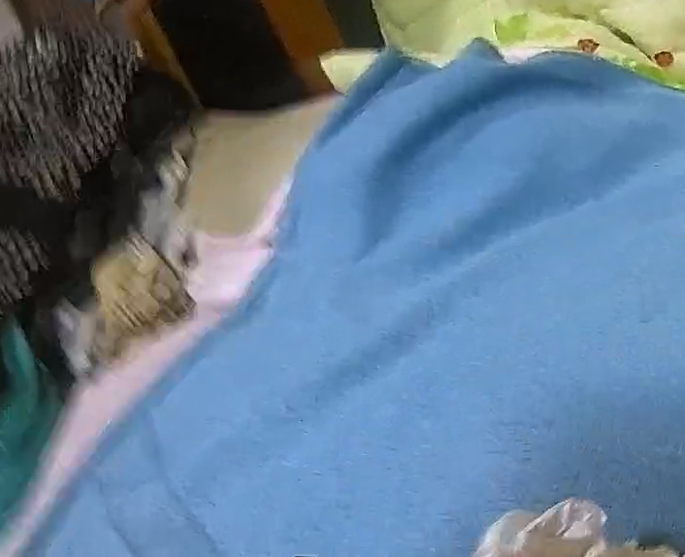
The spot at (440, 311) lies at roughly 32 centimeters from the camera.
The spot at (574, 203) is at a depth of 36 centimeters.
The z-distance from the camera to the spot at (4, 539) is 44 centimeters.
